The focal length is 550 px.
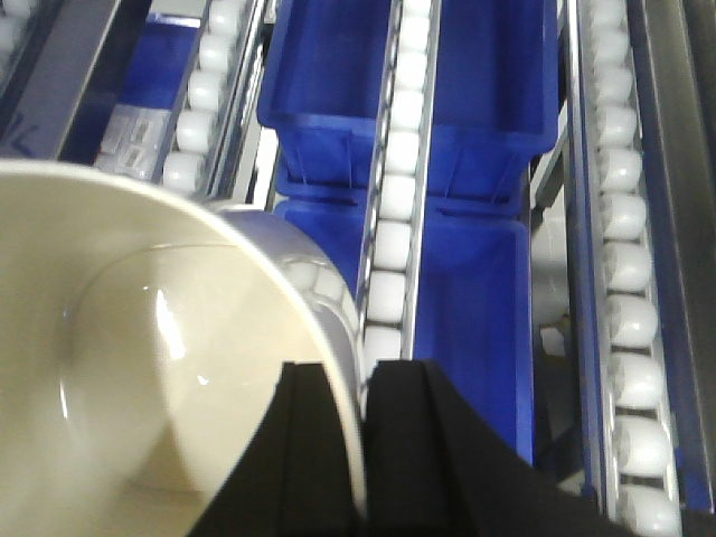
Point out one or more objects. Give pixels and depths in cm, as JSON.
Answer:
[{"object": "white bin", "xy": [134, 369], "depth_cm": 17.1}, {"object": "roller tracks", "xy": [392, 224], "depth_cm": 35.8}]

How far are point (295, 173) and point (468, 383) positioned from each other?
39.1 cm

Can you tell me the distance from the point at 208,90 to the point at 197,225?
26.7 cm

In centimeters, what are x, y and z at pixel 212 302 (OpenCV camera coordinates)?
(-4.4, 1.6, 16.8)

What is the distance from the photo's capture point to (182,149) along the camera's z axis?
0.378 m

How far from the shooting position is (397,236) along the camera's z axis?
1.163 ft

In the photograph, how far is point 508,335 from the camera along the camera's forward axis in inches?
28.28

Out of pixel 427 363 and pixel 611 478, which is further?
pixel 611 478

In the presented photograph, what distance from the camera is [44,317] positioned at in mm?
156

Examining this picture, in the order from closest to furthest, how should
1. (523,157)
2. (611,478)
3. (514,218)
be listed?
(611,478) < (523,157) < (514,218)

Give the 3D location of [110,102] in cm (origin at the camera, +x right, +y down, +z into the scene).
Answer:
(-17.0, -10.1, 38.4)

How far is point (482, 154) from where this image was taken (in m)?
0.666

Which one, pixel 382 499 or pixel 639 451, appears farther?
pixel 639 451

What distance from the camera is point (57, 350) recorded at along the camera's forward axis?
16.3cm

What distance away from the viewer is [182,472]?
0.171 m

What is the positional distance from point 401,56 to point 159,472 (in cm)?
32.7

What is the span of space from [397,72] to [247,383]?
11.51 inches

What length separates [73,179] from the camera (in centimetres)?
11.4
